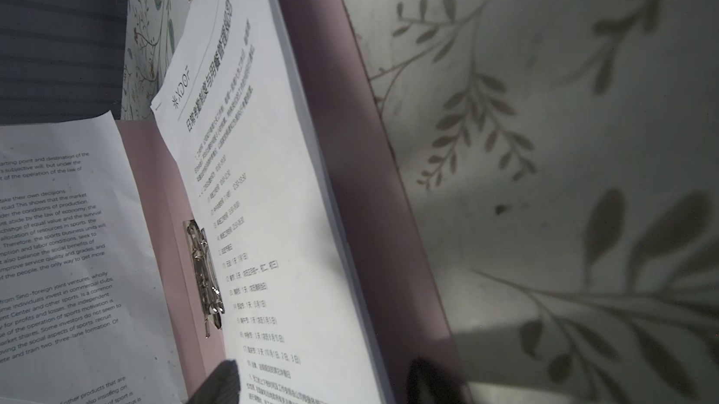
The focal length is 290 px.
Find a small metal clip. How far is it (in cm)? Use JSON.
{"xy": [204, 272], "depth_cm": 25.7}
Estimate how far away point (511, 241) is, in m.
0.068
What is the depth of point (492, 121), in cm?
6.7
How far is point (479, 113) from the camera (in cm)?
6.9
